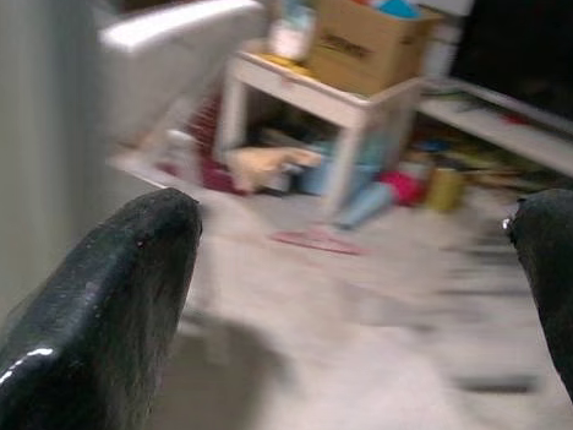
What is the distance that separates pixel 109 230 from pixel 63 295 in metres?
0.01

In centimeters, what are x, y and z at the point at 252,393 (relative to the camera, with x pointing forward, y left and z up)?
(97.2, 6.3, -34.4)

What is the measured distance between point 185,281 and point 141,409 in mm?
25

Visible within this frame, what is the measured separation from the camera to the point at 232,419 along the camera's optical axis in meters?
0.93

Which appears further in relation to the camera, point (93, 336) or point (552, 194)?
point (552, 194)

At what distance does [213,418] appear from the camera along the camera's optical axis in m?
0.93

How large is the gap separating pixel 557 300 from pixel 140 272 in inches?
2.68

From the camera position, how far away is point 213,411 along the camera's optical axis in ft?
3.07

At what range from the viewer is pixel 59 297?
6.5 centimetres

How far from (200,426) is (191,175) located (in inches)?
17.79

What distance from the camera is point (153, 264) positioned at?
79 millimetres

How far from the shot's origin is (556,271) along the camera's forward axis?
0.266 feet

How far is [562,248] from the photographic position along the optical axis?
79mm

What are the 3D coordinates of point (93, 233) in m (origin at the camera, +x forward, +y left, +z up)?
(0.077, 0.029, -0.003)

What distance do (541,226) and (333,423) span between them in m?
0.95

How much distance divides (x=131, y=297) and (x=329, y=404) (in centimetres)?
97.8

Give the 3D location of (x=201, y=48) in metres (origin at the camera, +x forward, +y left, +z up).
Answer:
(0.537, 0.093, 0.184)

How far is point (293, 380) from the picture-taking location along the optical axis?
1.01 m

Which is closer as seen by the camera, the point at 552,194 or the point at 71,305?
the point at 71,305

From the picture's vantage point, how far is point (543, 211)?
0.09 meters

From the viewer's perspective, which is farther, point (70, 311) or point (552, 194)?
point (552, 194)
